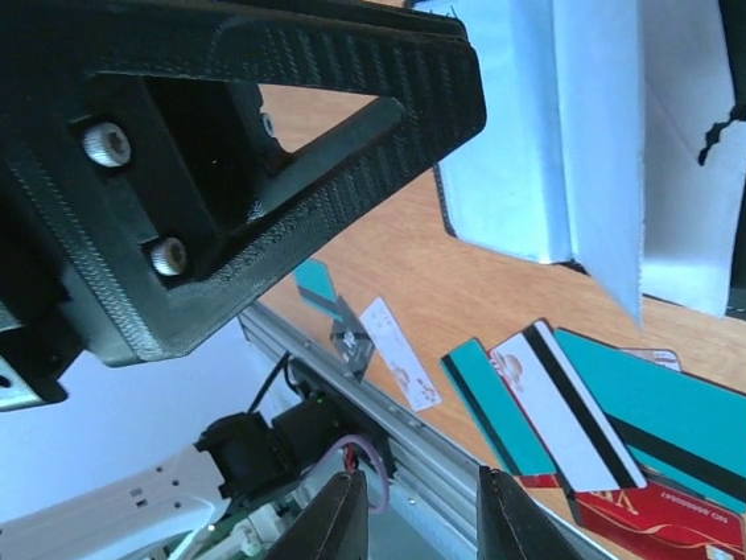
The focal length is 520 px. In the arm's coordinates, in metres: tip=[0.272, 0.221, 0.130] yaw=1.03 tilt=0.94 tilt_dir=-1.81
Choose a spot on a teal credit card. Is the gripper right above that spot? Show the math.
Teal credit card: at (691, 428)
Where the gripper would land: (733, 279)
Error right in the image: about 0.006 m, ignoring height (the point only appears left of the landing spot because of the viewpoint)
Error up in the image: about -0.071 m
Image right, in the arm's axes = (cos(yaw), sin(yaw)) = (cos(1.03), sin(1.03)) = (0.515, 0.857)
Image up, in the arm's axes = (-sin(yaw), cos(yaw)) = (-0.857, 0.515)
Move = error right * image right + error up * image up = 0.006 * (0.515, 0.857) + (-0.071) * (-0.857, 0.515) = (0.064, -0.031) m
Goal = tip + move = (0.272, 0.221) + (0.064, -0.031) = (0.336, 0.190) m
Length of the move = sqrt(0.064^2 + (-0.031)^2) = 0.071 m
Lined up (within 0.02 m)? 0.071 >= 0.02, so no
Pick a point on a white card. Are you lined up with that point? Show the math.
White card: at (394, 349)
Where the gripper would land: (733, 279)
Error right in the image: about -0.193 m
Error up in the image: about -0.179 m
Image right, in the arm's axes = (cos(yaw), sin(yaw)) = (cos(1.03), sin(1.03)) = (0.515, 0.857)
Image up, in the arm's axes = (-sin(yaw), cos(yaw)) = (-0.857, 0.515)
Move = error right * image right + error up * image up = -0.193 * (0.515, 0.857) + (-0.179) * (-0.857, 0.515) = (0.054, -0.258) m
Goal = tip + move = (0.272, 0.221) + (0.054, -0.258) = (0.326, -0.037) m
Length of the move = sqrt(0.054^2 + (-0.258)^2) = 0.264 m
Lined up (within 0.02 m)? 0.264 >= 0.02, so no
